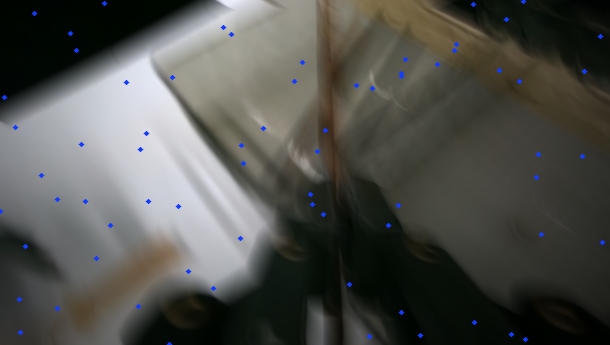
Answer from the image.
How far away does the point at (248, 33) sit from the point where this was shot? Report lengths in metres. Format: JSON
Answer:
{"answer_m": 0.268}
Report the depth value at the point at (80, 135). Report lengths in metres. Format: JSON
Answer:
{"answer_m": 0.305}
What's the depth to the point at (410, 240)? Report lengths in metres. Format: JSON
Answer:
{"answer_m": 0.069}
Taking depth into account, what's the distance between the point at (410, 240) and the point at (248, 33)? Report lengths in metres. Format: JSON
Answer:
{"answer_m": 0.251}
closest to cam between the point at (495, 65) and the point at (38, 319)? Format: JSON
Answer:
{"answer": "point at (38, 319)"}
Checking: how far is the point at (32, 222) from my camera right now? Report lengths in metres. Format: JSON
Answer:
{"answer_m": 0.263}
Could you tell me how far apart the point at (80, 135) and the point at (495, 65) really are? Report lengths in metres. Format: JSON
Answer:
{"answer_m": 0.388}
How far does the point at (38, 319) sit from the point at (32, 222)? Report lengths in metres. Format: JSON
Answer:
{"answer_m": 0.085}
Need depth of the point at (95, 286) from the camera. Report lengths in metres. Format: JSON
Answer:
{"answer_m": 0.232}
